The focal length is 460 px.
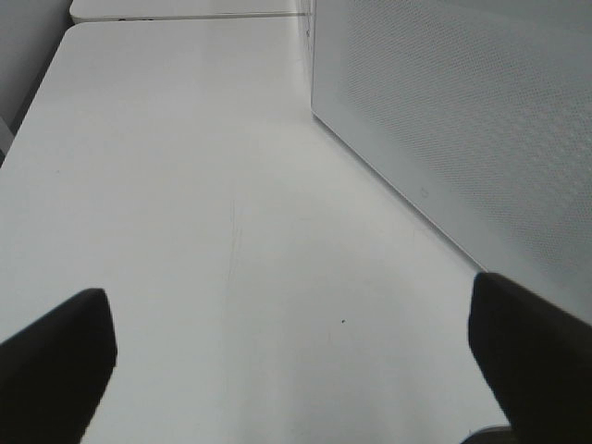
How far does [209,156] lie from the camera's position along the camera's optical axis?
0.493 meters

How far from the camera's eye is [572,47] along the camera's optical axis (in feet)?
0.822

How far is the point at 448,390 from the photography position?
1.110ft

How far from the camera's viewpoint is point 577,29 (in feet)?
0.799

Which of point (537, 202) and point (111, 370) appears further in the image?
point (537, 202)

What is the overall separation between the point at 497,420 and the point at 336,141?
0.991 ft

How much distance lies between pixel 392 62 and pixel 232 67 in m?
0.277

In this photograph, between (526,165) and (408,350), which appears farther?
(408,350)

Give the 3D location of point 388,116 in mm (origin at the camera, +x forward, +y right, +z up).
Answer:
(412, 85, 77)

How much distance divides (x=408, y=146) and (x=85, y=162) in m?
0.334

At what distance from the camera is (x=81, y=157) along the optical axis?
49.3 centimetres

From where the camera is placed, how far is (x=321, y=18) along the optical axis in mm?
433

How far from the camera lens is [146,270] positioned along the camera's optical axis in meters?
0.404

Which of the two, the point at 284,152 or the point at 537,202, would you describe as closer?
the point at 537,202

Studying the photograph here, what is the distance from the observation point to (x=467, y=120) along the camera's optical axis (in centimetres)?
33.7

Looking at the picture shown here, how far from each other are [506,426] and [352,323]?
127mm

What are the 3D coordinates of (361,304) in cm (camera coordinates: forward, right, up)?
(38.2, 5.6, -8.6)
